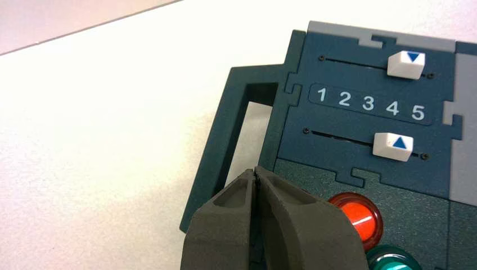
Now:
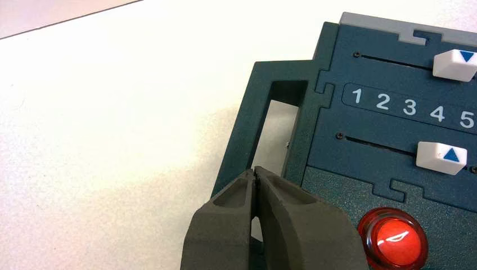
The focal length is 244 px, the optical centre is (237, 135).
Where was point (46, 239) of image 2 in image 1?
[45, 240]
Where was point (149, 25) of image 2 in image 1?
[140, 37]
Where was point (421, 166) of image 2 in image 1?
[377, 155]
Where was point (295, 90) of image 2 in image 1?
[268, 91]
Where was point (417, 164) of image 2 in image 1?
[374, 153]
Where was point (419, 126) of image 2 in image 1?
[376, 120]
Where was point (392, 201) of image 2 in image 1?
[353, 187]
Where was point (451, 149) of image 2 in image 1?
[400, 137]
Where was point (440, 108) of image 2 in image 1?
[395, 103]
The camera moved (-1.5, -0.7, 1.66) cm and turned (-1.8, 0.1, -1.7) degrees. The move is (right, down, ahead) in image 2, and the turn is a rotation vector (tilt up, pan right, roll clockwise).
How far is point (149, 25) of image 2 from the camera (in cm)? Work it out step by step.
In image 1: (140, 37)
Lens distortion: small
Corrected for the turn = (140, 37) rotated by (1.8, -0.1, 1.7) degrees = (141, 25)
Shift in x = 141 - 149 = -8 px, too small to triangulate
Estimated depth ~ 28.5 cm
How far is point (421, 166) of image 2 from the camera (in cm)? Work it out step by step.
In image 1: (377, 155)
Lens distortion: small
Corrected for the turn = (377, 155) rotated by (1.8, -0.1, 1.7) degrees = (376, 151)
Shift in x = 376 - 421 = -45 px
Pixels from centre = 376 - 237 = 139 px
Depth = (focal length * move right - pixels from centre * move ahead) / shift = (244 * (-1.5) - 139 * 1.66) / (-45) = (-366 - 230.74) / (-45) = -596.74 / (-45) = 13.3 cm
